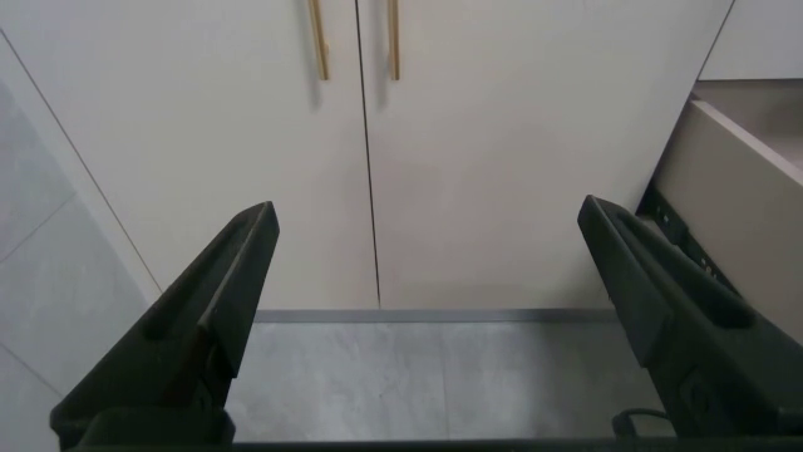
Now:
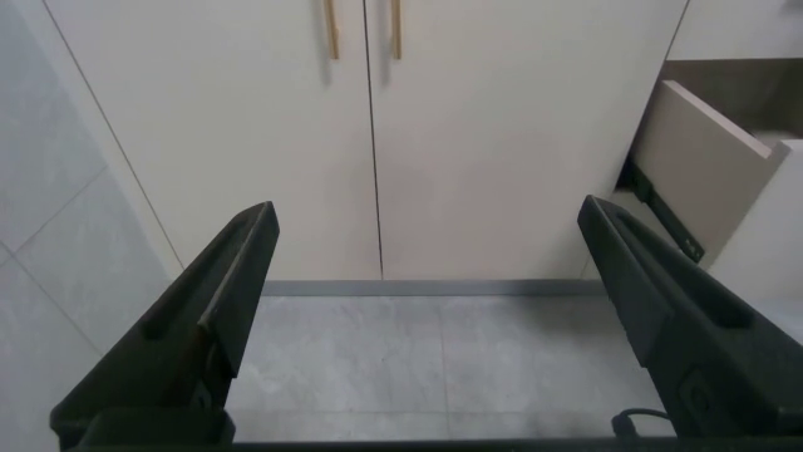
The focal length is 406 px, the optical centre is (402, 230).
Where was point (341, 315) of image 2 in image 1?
[336, 345]
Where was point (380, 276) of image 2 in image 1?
[378, 305]
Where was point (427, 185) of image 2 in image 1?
[428, 212]
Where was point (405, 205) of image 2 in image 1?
[405, 233]
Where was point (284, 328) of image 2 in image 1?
[274, 359]
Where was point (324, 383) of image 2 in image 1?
[317, 422]
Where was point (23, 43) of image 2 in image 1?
out of view
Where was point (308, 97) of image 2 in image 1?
[294, 118]
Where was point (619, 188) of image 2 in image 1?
[640, 215]
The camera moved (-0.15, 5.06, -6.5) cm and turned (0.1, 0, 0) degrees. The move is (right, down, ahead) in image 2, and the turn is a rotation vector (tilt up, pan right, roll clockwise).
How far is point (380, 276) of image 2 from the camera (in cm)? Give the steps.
Same point in image 1: (378, 305)
Lens distortion: small
With the camera's turn undone = (378, 305) rotated by (-0.1, 0, 0) degrees = (378, 306)
Shift in y = 306 − 276 = 30 px
Pixels from centre = 306 − 230 = 76 px
Depth = (focal length × move down − pixels from centre × move ahead) ÷ shift = (406 × 5.06 − 76 × (-6.5)) ÷ 30 = (2054.36 − (-494)) ÷ 30 = 2548.36 ÷ 30 = 84.9 cm
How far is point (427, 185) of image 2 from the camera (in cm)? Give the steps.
Same point in image 1: (428, 212)
Lens distortion: small
With the camera's turn undone = (428, 212) rotated by (-0.1, 0, 0) degrees = (428, 213)
Shift in y = 213 − 185 = 28 px
Pixels from centre = 213 − 230 = -17 px
Depth = (focal length × move down − pixels from centre × move ahead) ÷ shift = (406 × 5.06 − (-17) × (-6.5)) ÷ 28 = (2054.36 − 110.5) ÷ 28 = 1943.86 ÷ 28 = 69.4 cm
